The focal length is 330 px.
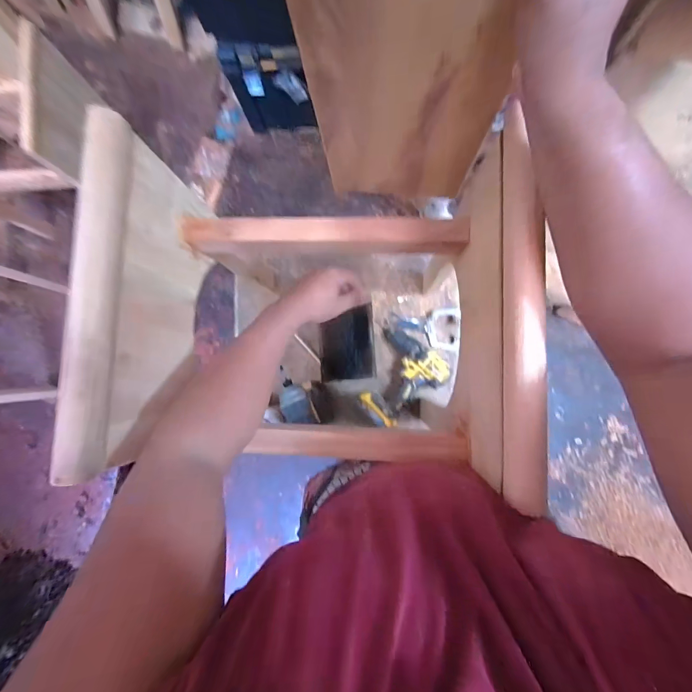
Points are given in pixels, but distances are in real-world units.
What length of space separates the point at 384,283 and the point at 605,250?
65.2cm

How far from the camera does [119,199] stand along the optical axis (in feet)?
1.179

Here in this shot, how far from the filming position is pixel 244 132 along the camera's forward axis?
4.731ft

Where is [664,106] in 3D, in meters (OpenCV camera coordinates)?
(0.790, -0.593, 0.825)

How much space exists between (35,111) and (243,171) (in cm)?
71.8

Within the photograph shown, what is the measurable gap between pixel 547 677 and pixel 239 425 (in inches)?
12.57

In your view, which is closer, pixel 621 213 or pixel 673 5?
pixel 621 213

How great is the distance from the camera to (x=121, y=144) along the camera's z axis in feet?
1.182

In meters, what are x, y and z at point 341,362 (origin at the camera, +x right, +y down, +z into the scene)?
(-0.010, 0.041, 0.811)

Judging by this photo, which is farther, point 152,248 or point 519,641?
point 152,248

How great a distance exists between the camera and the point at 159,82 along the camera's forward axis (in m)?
1.473

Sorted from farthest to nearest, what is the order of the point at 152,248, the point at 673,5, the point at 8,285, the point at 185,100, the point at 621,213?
the point at 185,100 > the point at 8,285 > the point at 673,5 > the point at 152,248 > the point at 621,213

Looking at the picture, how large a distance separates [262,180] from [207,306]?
0.634 m

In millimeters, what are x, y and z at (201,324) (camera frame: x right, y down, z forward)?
(-636, -96, 1459)

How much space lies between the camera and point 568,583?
0.179 meters

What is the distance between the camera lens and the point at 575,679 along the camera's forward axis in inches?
5.52

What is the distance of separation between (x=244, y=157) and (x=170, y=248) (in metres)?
1.266

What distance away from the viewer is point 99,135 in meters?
0.340

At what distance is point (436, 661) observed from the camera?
15.6 centimetres

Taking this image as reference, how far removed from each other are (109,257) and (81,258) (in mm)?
24

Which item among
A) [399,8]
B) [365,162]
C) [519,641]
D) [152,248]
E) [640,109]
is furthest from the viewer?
[640,109]

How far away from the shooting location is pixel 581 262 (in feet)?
0.852

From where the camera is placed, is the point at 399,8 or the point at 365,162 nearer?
the point at 399,8
